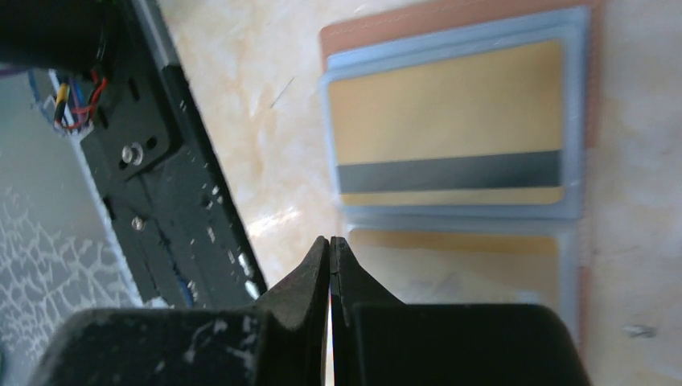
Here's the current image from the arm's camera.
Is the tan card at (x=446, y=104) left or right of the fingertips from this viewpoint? right
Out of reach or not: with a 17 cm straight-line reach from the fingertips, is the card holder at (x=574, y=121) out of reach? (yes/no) no
